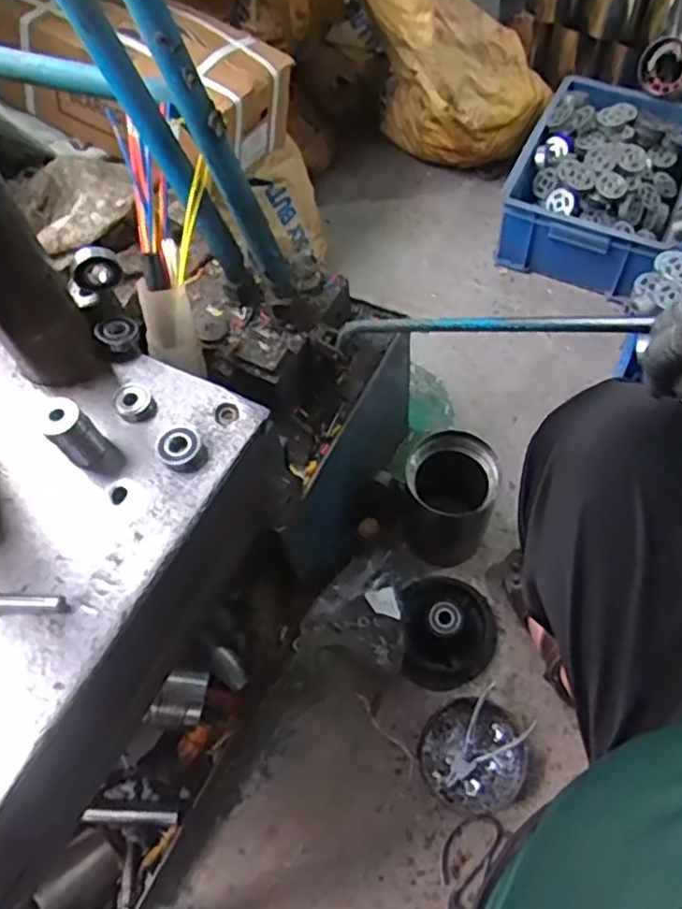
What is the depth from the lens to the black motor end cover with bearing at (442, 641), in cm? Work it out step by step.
Edges: (442, 575), (442, 692)
Actual size across the view ≈ 15.1 cm
Size in pixels = 692 − 575 = 117 px
Focal length ≈ 680 px
Distance from the camera = focal length × actual size ÷ size in pixels = 680 × 15.1 ÷ 117 = 87.8 cm
